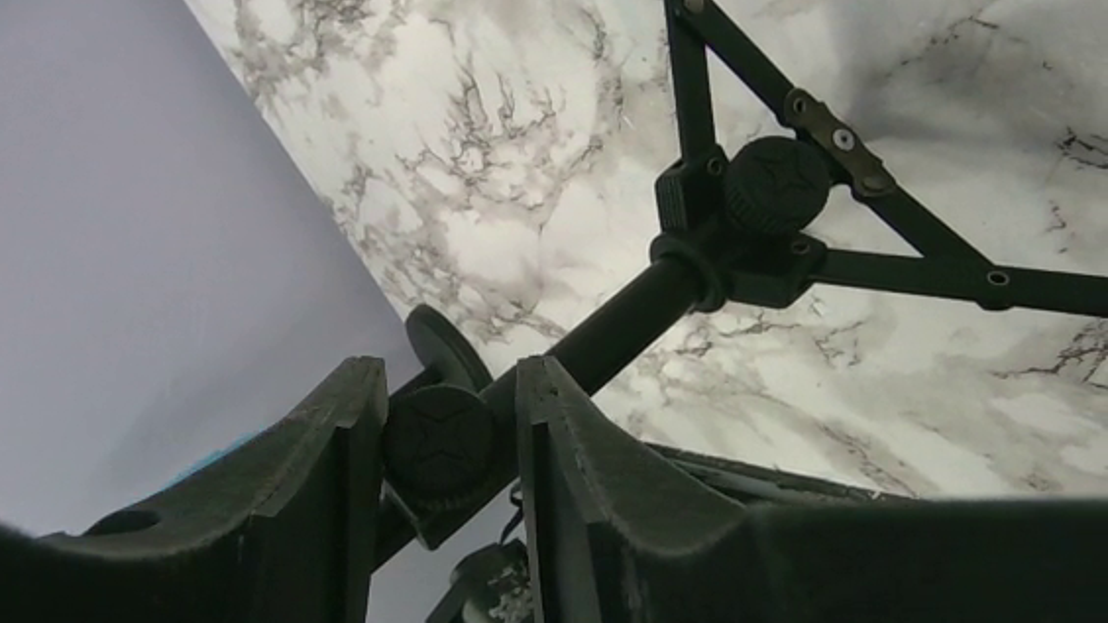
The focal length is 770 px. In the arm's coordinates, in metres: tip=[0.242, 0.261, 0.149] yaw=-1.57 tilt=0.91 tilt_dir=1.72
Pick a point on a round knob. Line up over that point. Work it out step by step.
Round knob: at (443, 449)
Going straight down, the gripper lands at: (453, 377)
Offset right in the picture ≈ 0.010 m
Offset up in the picture ≈ -0.001 m
Picture right, in the arm's axes = (cos(yaw), sin(yaw)) = (cos(-1.57), sin(-1.57)) = (0.001, -1.000)
Picture up, in the arm's axes = (-sin(yaw), cos(yaw)) = (1.000, 0.001)
Move = offset right × picture right + offset up × picture up = 0.010 × (0.001, -1.000) + (-0.001) × (1.000, 0.001) = (-0.001, -0.010) m
New position = tip + move = (0.242, 0.261) + (-0.001, -0.010) = (0.241, 0.251) m
Length of the move = √((-0.001)² + (-0.010)²) = 0.010 m
Lined up before the move (within 0.02 m)? 0.010 < 0.02, so yes
